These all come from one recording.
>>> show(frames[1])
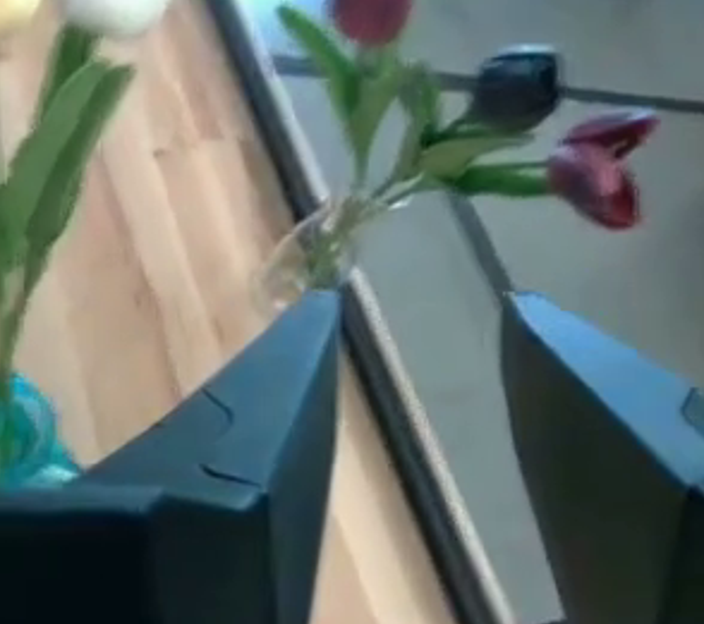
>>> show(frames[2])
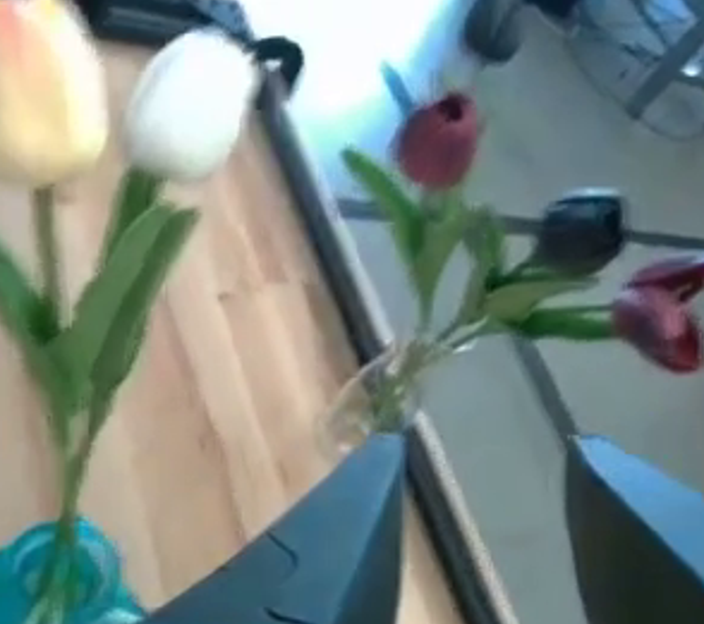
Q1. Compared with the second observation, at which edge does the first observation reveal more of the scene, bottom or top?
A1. bottom

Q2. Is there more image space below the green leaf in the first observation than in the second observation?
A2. yes

